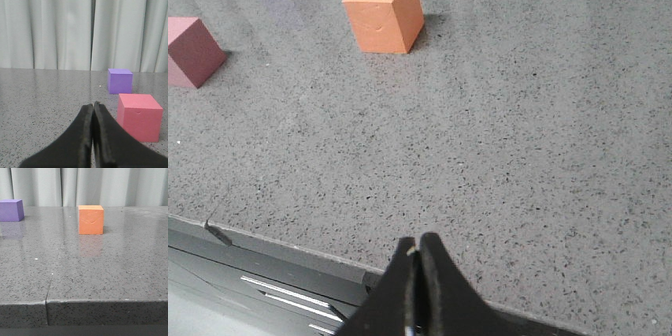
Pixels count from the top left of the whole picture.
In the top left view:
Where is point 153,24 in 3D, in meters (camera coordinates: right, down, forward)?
(0.278, -0.238, 0.665)

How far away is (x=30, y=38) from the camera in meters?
0.71

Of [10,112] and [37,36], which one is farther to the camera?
[37,36]

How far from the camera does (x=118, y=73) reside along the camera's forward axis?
1.498 ft

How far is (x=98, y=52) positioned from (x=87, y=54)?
0.156 feet

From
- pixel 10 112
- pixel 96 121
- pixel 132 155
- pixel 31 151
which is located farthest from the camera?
pixel 10 112

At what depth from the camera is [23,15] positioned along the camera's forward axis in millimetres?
669

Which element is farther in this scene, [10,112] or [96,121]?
[10,112]

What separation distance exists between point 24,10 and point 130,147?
715mm

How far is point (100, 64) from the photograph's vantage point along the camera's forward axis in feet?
2.40

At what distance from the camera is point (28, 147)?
10.52 inches

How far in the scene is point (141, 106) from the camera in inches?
10.49

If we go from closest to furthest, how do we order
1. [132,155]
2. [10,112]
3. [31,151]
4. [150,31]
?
1. [132,155]
2. [31,151]
3. [10,112]
4. [150,31]

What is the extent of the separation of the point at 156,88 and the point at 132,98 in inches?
10.61

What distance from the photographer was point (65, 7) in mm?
671

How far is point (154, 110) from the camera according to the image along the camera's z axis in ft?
0.85

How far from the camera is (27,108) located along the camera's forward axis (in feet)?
1.28

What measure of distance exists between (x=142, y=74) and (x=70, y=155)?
2.237 feet

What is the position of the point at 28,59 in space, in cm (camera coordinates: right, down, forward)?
(-22.9, -10.5, 72.6)

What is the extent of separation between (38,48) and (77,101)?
0.39m

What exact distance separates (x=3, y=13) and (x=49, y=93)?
1.393ft

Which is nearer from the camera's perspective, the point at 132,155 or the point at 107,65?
the point at 132,155

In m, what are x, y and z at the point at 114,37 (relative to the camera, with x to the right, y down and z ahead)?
(0.127, -0.191, 0.702)
